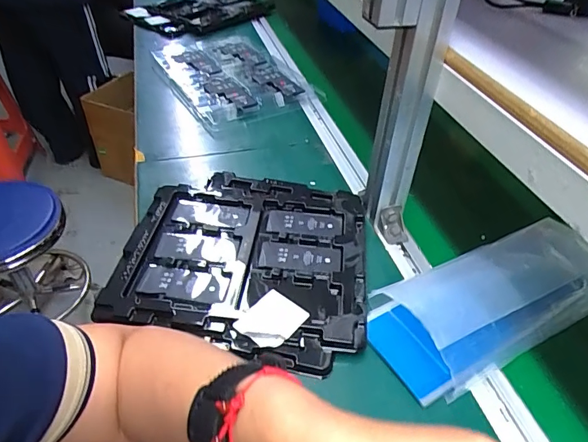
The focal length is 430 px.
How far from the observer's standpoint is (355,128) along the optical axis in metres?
1.505

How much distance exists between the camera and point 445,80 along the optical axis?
0.442m

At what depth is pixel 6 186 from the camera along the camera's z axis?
1.099 meters

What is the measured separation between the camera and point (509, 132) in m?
0.380

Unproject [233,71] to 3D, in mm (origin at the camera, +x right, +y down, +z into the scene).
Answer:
(-119, -293, 852)

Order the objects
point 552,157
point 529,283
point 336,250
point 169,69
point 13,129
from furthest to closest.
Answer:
point 13,129, point 169,69, point 336,250, point 529,283, point 552,157

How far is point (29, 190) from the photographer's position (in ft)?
3.512

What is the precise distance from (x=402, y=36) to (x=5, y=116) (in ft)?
5.686

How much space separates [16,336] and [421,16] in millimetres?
407

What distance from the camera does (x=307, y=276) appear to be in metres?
0.482

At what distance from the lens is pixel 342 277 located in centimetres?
47.2

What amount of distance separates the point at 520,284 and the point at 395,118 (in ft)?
0.697

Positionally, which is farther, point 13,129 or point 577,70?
point 13,129

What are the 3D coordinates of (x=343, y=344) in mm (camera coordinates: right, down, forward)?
(47, 118, 417)

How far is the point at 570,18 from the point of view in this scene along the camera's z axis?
0.524 metres

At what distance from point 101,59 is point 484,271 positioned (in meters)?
1.537

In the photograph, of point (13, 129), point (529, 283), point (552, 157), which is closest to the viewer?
point (552, 157)

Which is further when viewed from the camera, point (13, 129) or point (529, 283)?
point (13, 129)

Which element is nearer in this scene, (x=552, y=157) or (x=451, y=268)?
(x=552, y=157)

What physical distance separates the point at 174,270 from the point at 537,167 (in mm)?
361

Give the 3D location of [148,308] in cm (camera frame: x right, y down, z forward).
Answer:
(-14.6, 8.8, 43.8)

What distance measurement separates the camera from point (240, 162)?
0.671 metres

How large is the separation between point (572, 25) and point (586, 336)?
37.0 centimetres
